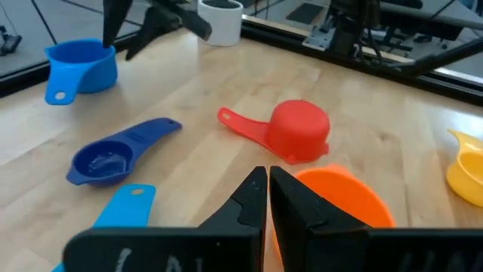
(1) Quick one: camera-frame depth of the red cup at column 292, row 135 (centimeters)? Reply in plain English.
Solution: Roughly 27.5 cm from the viewpoint.
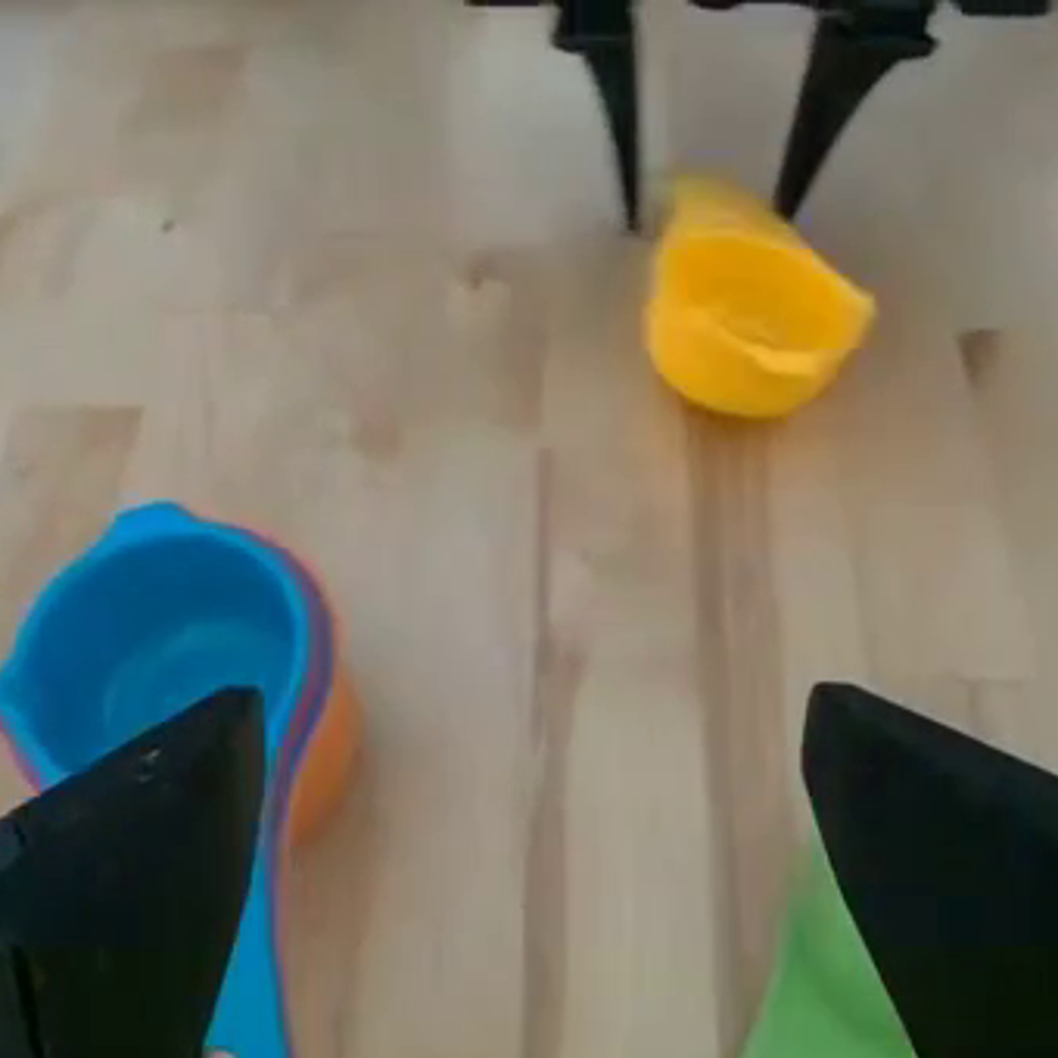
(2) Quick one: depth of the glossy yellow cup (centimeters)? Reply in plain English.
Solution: Roughly 33.4 cm from the viewpoint.
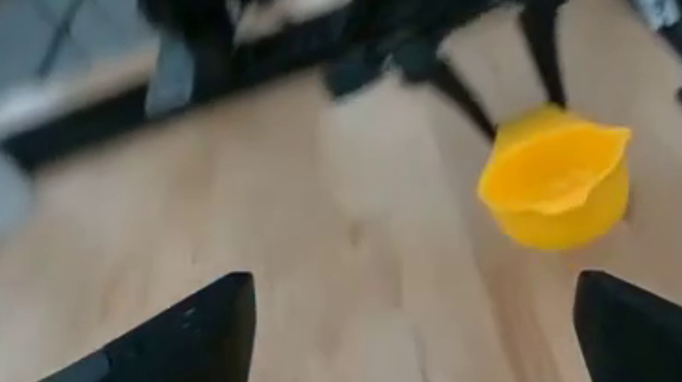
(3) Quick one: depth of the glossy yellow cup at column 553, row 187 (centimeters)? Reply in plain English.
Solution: Roughly 30.0 cm from the viewpoint.
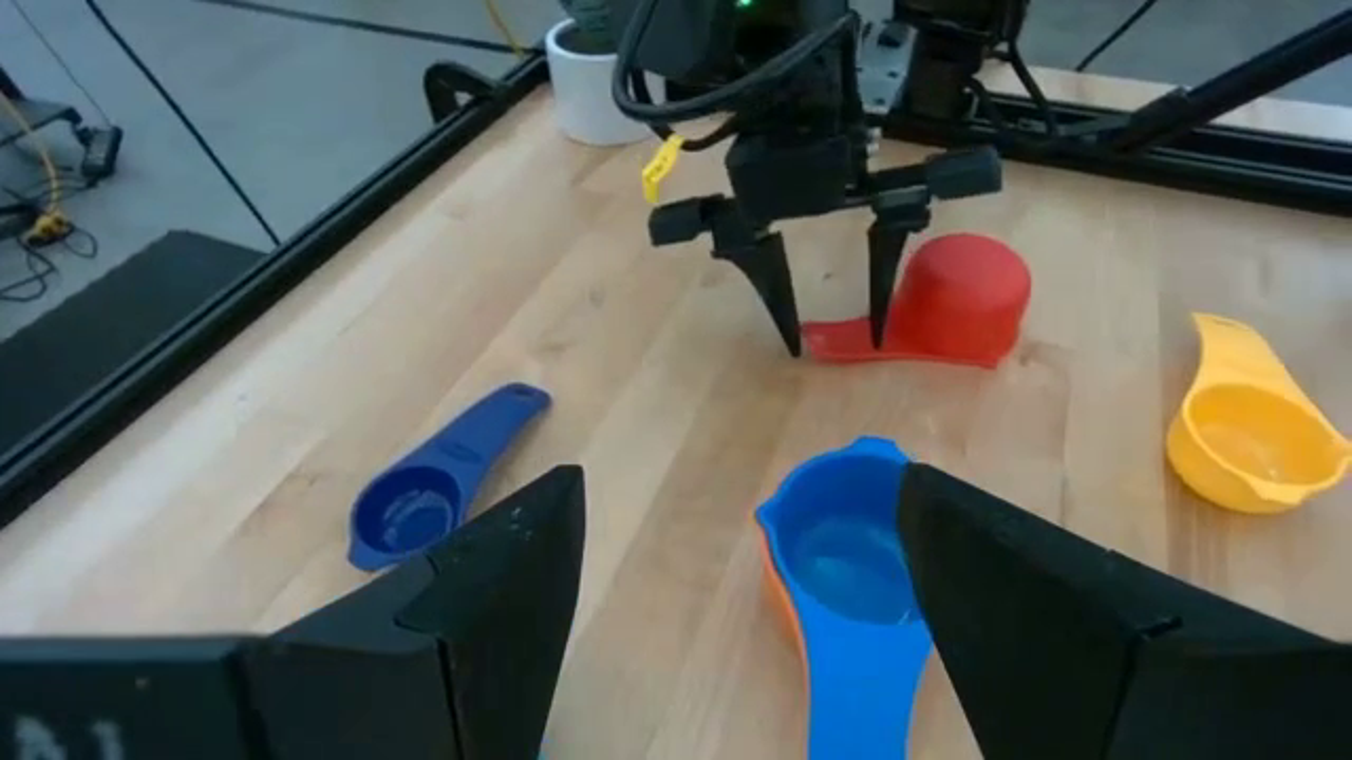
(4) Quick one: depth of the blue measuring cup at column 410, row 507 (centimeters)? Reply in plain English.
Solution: Roughly 33.9 cm from the viewpoint.
